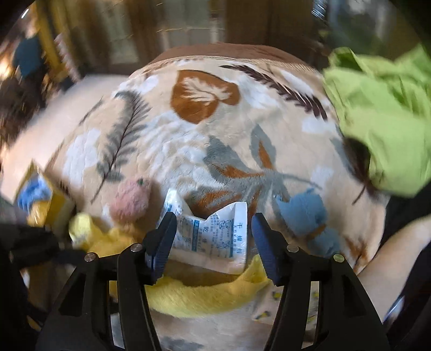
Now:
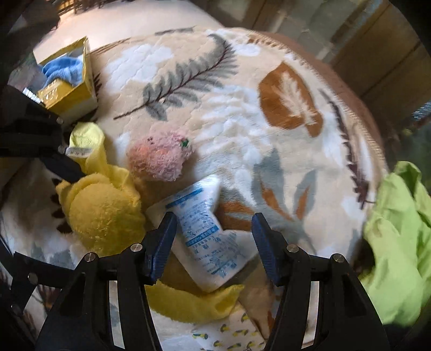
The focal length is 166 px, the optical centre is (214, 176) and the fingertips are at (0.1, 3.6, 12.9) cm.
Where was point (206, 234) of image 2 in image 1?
[195, 231]
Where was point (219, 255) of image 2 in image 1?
[219, 238]
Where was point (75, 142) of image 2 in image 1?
[75, 235]
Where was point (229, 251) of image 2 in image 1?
[223, 230]
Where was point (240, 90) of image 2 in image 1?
[159, 118]
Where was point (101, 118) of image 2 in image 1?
[82, 209]
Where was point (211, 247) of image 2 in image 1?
[208, 237]
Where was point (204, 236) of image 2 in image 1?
[196, 234]
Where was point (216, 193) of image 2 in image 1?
[181, 199]
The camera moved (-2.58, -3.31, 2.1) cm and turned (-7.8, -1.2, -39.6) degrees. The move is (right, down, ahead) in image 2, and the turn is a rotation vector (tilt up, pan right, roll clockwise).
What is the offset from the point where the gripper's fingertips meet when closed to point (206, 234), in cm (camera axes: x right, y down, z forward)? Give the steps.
Same point in image 1: (195, 231)
Lens distortion: small
Without the rotation = (195, 231) rotated by (7.8, 1.2, 39.6) degrees = (176, 186)
Disparity in y = 186 - 234 = -48 px
Pixels from centre = 186 - 176 = 10 px
Depth = (focal length * move down - pixels from centre * move ahead) / disparity = (166 * (-3.31) - 10 * 2.1) / (-48) = (-549.46 - 21) / (-48) = -570.46 / (-48) = 11.9 cm
Right of the camera = (x - centre x) * depth / focal length = (206 - 214) * 11.9 / 166 = -0.6 cm
Down from the camera = (y - centre y) * depth / focal length = (234 - 176) * 11.9 / 166 = 4.2 cm
From the fingertips = (right, down, depth) - fingertips = (-0.6, 4.2, 11.9) - (0.1, 3.6, 12.9) = (-0.7, 0.6, -1.0) cm
Would closing now pinch that exact spot? yes
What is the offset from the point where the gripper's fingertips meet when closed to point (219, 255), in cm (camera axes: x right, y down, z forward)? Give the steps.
Same point in image 1: (219, 238)
Lens distortion: small
Without the rotation = (219, 238) rotated by (7.8, 1.2, 39.6) degrees = (190, 206)
Disparity in y = 206 - 255 = -49 px
Pixels from centre = 206 - 176 = 30 px
Depth = (focal length * move down - pixels from centre * move ahead) / disparity = (166 * (-3.31) - 30 * 2.1) / (-49) = (-549.46 - 63) / (-49) = -612.46 / (-49) = 12.5 cm
Right of the camera: about 0.4 cm
Down from the camera: about 6.4 cm
From the fingertips = (right, down, depth) - fingertips = (0.4, 6.4, 12.5) - (0.1, 3.6, 12.9) = (0.3, 2.8, -0.4) cm
Would closing now pinch that exact spot? no
